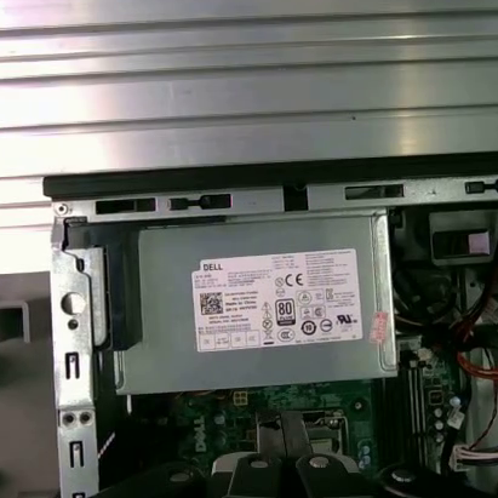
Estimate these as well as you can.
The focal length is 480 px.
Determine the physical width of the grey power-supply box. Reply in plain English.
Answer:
Probably around 0.077 metres.
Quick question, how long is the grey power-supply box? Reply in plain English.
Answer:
0.116 metres.
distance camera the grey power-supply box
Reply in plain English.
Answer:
I'd estimate 0.222 metres.
